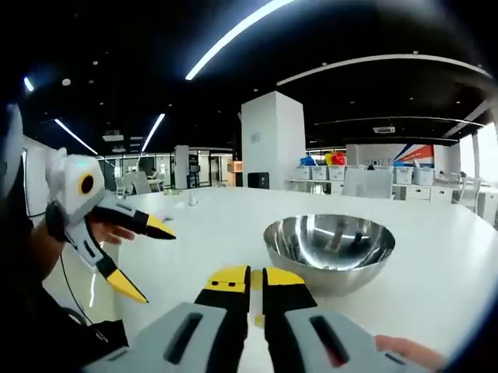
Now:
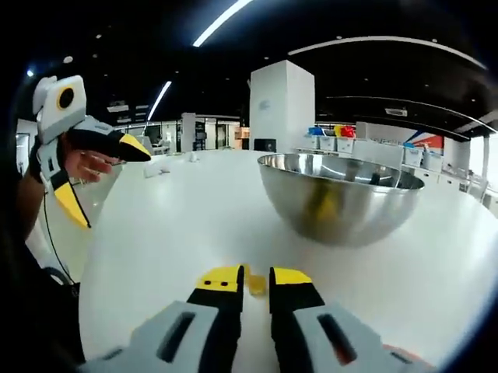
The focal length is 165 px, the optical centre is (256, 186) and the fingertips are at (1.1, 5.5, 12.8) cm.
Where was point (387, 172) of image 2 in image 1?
[368, 231]
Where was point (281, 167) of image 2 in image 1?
[281, 236]
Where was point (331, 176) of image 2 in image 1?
[322, 237]
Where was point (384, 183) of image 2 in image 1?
[364, 242]
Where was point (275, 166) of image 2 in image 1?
[277, 236]
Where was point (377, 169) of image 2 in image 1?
[359, 228]
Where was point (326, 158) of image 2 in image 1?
[318, 219]
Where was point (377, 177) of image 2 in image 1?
[359, 236]
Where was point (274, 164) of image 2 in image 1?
[275, 233]
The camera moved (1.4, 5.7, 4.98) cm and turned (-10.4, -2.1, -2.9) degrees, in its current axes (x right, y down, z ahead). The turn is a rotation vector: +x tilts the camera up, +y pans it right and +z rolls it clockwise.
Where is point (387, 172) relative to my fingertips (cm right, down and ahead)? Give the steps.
Match in image 1: (368, 231)
Lens distortion: too large to triangulate
Depth by eye ≈ 17.0 cm
Right of the camera ≈ 17.8 cm
Down from the camera ≈ -2.0 cm
From the fingertips = (right, down, depth) − fingertips = (17.8, -2.0, 17.0) − (1.1, 5.5, 12.8) = (16.7, -7.5, 4.2) cm
Between the fingers? no
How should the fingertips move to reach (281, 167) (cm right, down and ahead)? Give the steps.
Match in image 1: (281, 236)
Lens distortion: too large to triangulate
Depth by eye ≈ 22.5 cm
Right of the camera = (x − centre x) × depth ÷ focal length = (281 − 256) × 22.5 ÷ 165 = 3.4 cm
Down from the camera = (y − centre y) × depth ÷ focal length = (167 − 186) × 22.5 ÷ 165 = -2.6 cm
From the fingertips = (right, down, depth) − fingertips = (3.4, -2.6, 22.5) − (1.1, 5.5, 12.8) = (2.3, -8.1, 9.7) cm
Between the fingers? no
